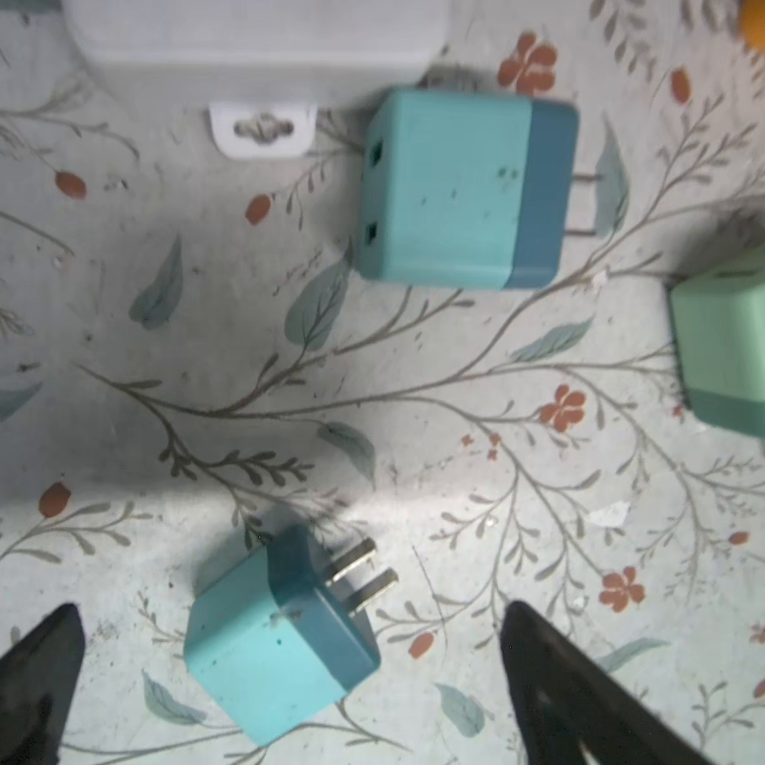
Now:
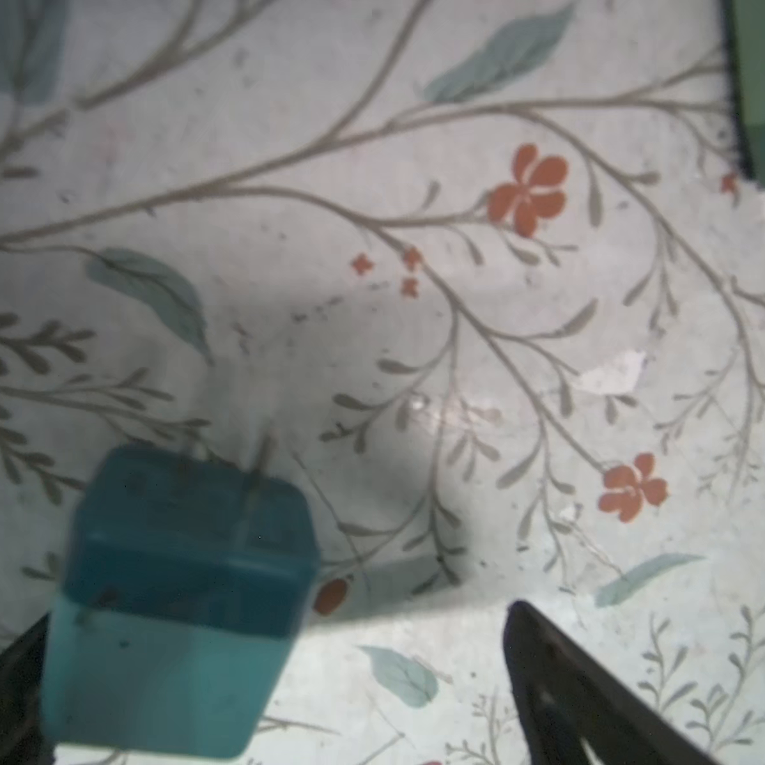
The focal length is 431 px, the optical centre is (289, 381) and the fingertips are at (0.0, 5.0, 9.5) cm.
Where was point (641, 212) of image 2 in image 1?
[627, 423]
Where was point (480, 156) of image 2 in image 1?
[538, 389]
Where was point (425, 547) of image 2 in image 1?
[486, 616]
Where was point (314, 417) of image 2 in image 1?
[428, 525]
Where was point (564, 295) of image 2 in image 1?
[581, 465]
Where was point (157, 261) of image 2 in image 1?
[356, 431]
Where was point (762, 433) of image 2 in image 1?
[706, 560]
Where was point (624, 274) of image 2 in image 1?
[617, 456]
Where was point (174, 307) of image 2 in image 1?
[360, 455]
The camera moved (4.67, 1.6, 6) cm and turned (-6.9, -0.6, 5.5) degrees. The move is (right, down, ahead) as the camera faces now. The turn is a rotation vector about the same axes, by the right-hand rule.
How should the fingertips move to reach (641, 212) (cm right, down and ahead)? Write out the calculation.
Same point in image 1: (627, 423)
Lens distortion: small, but non-square pixels can throw off triangulation
Estimated depth ≈ 8.5 cm
Right of the camera ≈ 7.0 cm
Down from the camera ≈ -3.1 cm
From the fingertips = (right, down, depth) - fingertips = (7.0, -3.1, 8.5) - (0.0, 5.0, 9.5) = (7.0, -8.1, -1.0) cm
Would closing now pinch that exact spot? no
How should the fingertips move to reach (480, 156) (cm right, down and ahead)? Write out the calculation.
Same point in image 1: (538, 389)
Lens distortion: small, but non-square pixels can throw off triangulation
Estimated depth ≈ 7.8 cm
Right of the camera ≈ 3.5 cm
Down from the camera ≈ -3.8 cm
From the fingertips = (right, down, depth) - fingertips = (3.5, -3.8, 7.8) - (0.0, 5.0, 9.5) = (3.5, -8.8, -1.7) cm
Would closing now pinch that exact spot? no
